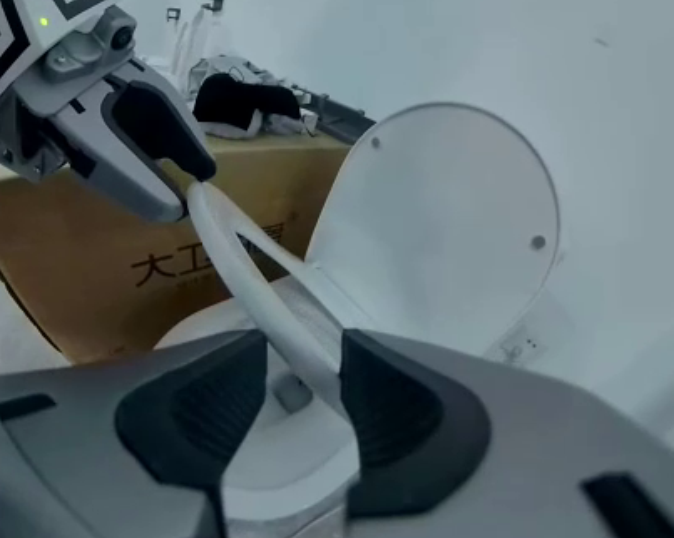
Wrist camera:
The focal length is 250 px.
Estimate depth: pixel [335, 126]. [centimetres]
61.9 cm.
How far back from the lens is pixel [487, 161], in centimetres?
28.7 cm.
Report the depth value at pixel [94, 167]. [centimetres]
8.6 cm.
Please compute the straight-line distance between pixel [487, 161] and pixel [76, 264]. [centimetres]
64.4 cm.
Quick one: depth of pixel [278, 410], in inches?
21.8 in.
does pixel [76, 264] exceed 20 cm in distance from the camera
Yes.
